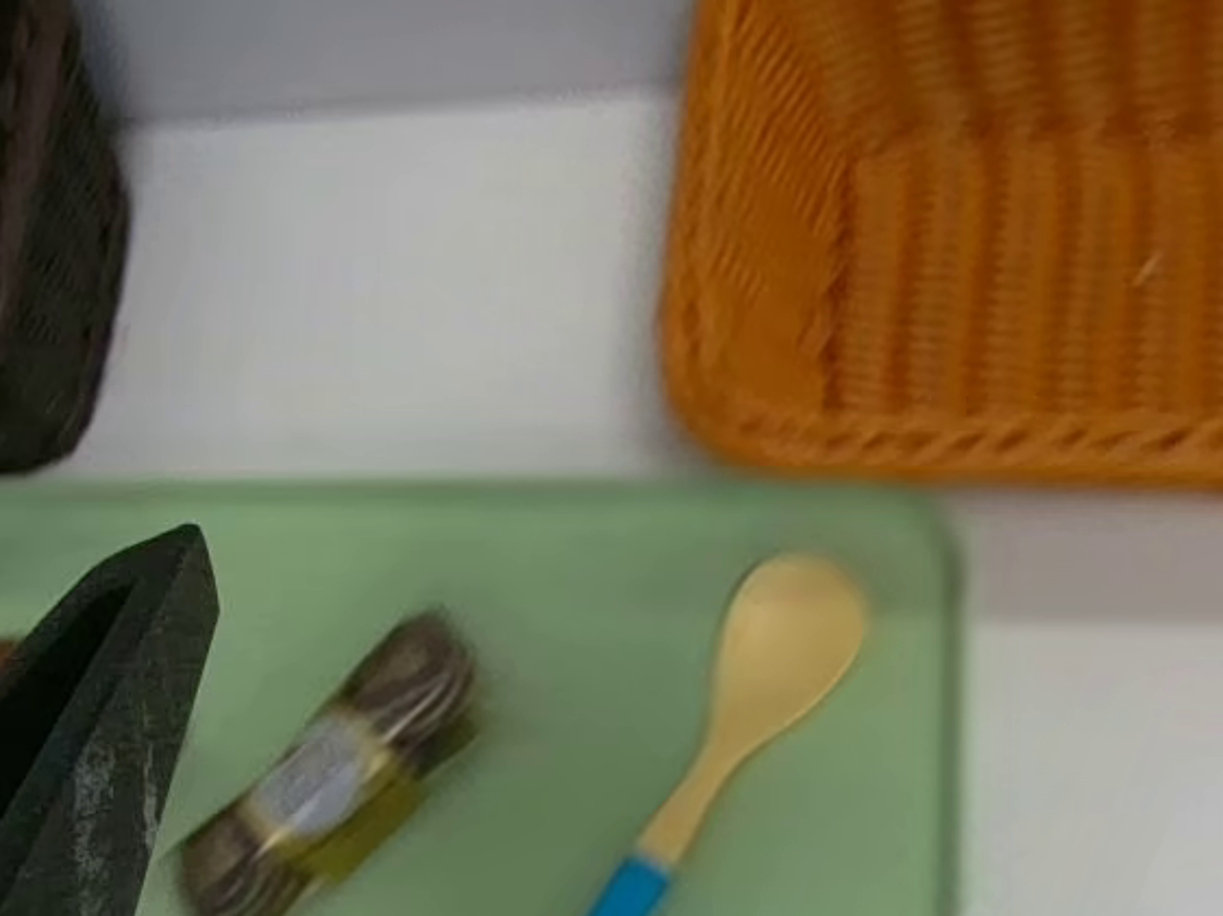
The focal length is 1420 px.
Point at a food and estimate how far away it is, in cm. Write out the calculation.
Location: (334, 777)
Edges: (290, 743), (387, 839)
Size in pixels = √((387 - 290)² + (839 - 743)²) = 136 px
Physical size ≈ 4.1 cm
Distance = focal length × physical size / size in pixels = 1420 × 4.1 / 136 = 42.8 cm
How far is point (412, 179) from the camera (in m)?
0.537
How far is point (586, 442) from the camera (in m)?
0.478
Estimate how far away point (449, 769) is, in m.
0.442
